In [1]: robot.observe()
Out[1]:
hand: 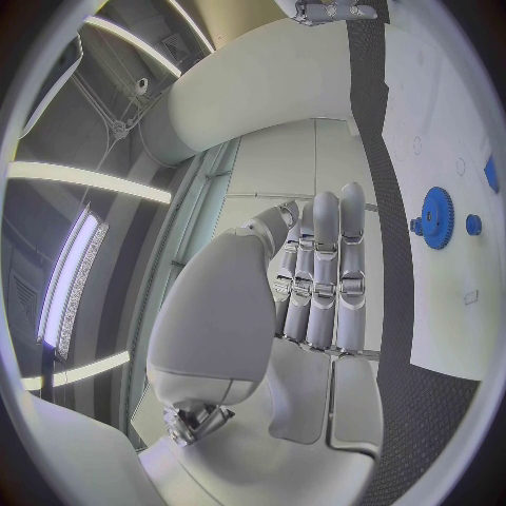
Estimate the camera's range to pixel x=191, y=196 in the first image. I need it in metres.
1.87 m
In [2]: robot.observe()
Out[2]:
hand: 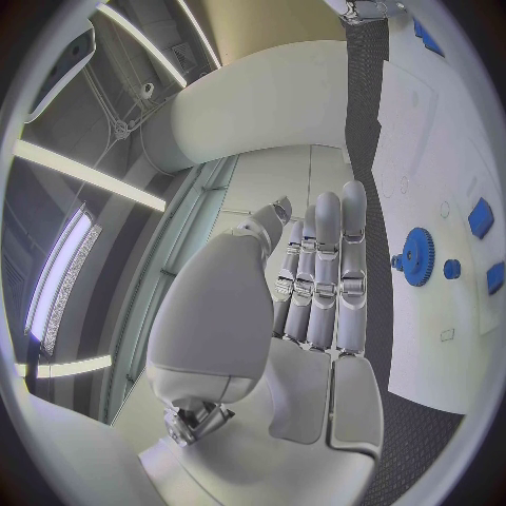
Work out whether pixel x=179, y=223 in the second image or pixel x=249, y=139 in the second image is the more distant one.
Pixel x=179, y=223 in the second image
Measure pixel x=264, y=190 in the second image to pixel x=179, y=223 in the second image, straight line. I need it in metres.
1.20 m
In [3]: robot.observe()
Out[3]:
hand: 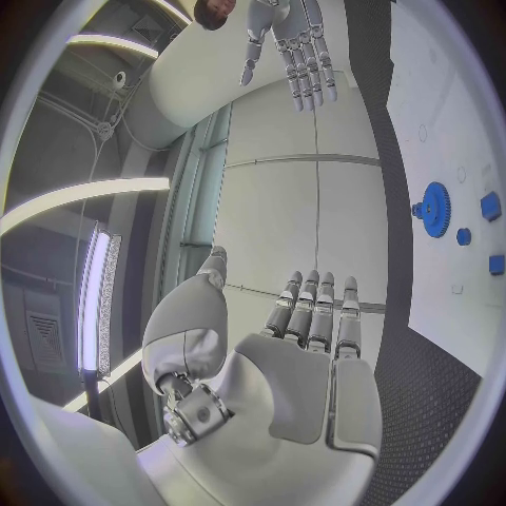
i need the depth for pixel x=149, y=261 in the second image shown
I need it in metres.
1.35 m
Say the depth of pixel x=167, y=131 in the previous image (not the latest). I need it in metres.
1.16 m
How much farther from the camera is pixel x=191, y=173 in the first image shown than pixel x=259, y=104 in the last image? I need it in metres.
0.57 m
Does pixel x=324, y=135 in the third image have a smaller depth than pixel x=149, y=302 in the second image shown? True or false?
True
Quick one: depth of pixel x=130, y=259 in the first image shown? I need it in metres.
1.22 m
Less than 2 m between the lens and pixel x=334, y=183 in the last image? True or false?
True
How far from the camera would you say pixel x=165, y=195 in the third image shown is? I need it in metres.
1.43 m
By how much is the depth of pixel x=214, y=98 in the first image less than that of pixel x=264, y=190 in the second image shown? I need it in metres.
0.49 m
